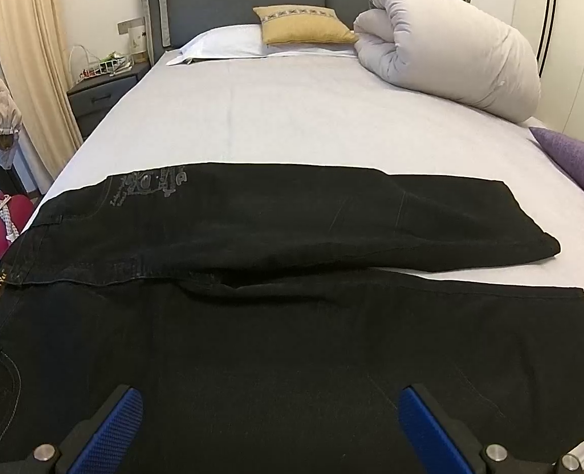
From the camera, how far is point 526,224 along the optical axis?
1.399 feet

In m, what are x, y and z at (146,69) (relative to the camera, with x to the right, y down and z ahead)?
(-0.809, -1.030, 1.516)

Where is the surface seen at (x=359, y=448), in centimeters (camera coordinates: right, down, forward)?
(5.5, 15.6, 19.3)

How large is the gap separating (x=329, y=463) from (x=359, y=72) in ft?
3.886

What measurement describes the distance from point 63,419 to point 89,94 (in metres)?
1.861

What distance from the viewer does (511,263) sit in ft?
1.173

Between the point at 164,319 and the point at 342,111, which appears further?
the point at 342,111

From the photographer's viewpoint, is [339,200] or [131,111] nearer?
[339,200]

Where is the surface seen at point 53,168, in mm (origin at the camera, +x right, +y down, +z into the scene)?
(-1295, -458, 1354)

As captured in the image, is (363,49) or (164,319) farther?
(363,49)

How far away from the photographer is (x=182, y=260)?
312mm

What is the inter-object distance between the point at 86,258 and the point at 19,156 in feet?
4.930

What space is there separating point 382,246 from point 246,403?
0.220m

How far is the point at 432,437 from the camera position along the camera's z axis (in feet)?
0.243

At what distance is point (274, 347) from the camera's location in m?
0.257

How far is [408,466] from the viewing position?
0.593 feet

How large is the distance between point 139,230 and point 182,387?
0.217 m

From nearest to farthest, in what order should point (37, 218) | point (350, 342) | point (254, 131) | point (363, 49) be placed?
point (350, 342) < point (37, 218) < point (254, 131) < point (363, 49)

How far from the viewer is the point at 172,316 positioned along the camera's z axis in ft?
0.895

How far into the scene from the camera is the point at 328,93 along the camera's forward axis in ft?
2.636

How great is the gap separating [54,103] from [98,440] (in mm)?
1936

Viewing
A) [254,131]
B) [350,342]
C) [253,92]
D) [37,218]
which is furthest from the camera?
[253,92]

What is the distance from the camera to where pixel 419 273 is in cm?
33.4
